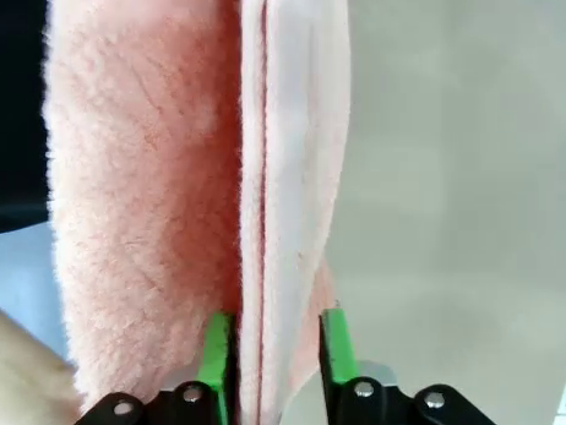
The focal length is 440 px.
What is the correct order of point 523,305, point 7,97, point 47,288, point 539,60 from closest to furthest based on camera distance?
point 7,97 → point 539,60 → point 523,305 → point 47,288

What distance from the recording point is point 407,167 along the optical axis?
0.492 m

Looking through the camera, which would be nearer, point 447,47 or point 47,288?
point 447,47

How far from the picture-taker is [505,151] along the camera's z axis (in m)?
0.461

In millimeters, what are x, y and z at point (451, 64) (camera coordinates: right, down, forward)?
(191, -168, 460)

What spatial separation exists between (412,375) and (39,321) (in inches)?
73.50

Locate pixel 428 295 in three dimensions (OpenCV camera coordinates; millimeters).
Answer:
(175, 100, 509)

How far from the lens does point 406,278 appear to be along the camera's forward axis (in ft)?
1.682

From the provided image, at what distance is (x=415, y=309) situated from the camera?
1.691 feet

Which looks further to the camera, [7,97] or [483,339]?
[483,339]

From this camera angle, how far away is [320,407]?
1.856 ft

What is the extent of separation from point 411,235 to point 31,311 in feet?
6.360

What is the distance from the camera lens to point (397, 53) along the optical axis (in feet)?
1.553

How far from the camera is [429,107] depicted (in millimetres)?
475

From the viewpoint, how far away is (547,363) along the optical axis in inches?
18.95

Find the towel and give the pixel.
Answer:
[146, 163]

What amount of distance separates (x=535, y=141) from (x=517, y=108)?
0.044 m

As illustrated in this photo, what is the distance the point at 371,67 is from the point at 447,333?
332 mm
